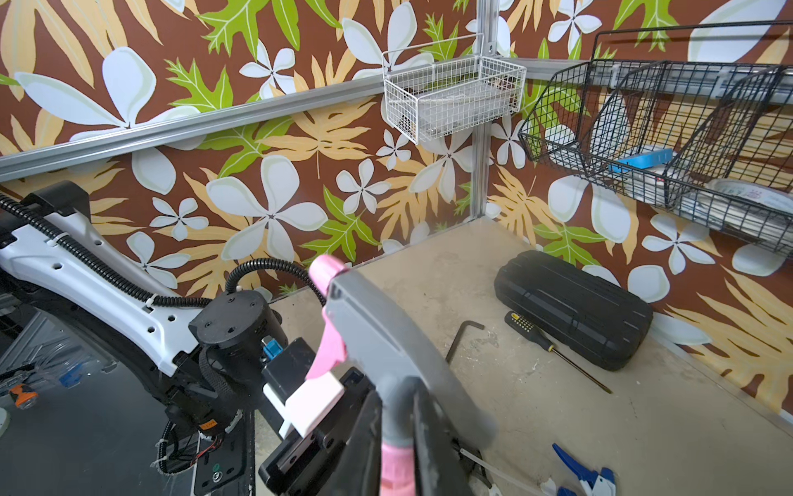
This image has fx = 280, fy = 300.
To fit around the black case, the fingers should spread 14.2 cm.
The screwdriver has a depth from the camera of 54.3 cm.
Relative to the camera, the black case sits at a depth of 49.1 cm.
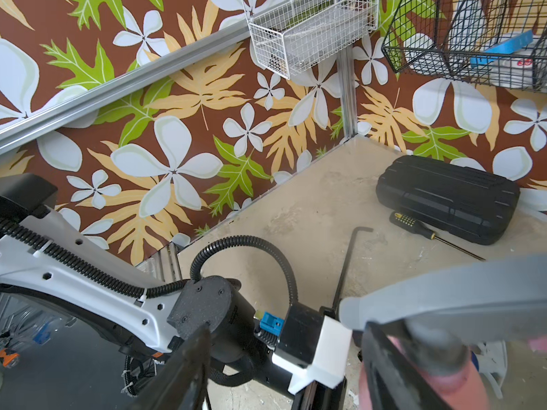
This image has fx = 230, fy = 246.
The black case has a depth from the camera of 45.8 cm.
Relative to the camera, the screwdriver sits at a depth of 50.6 cm.
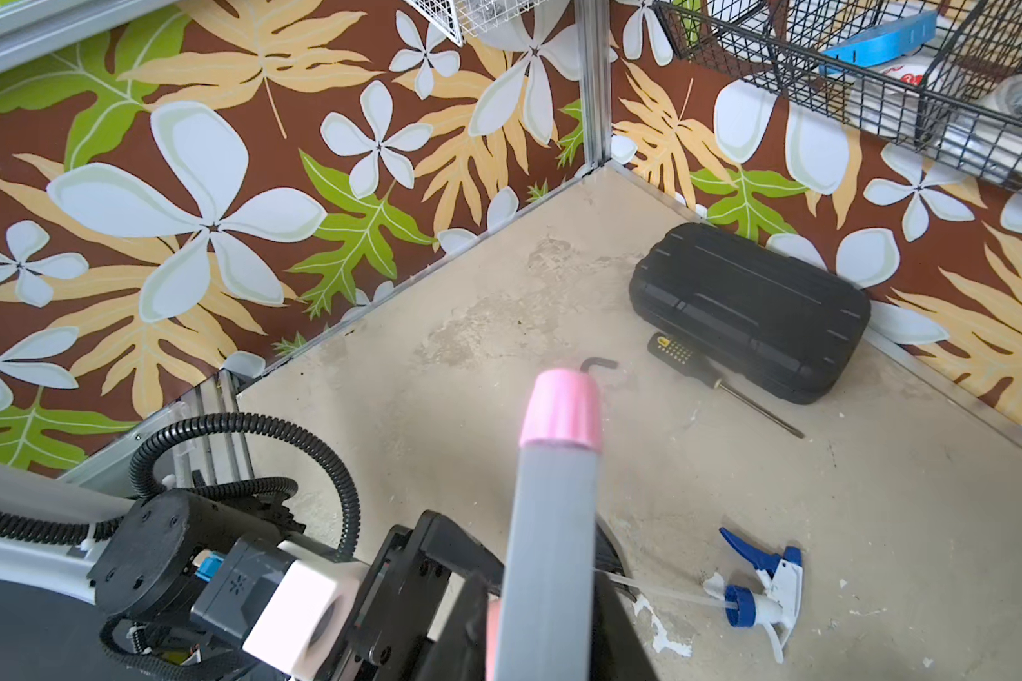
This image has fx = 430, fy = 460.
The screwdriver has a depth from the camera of 52.1 cm.
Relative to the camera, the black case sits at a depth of 48.1 cm.
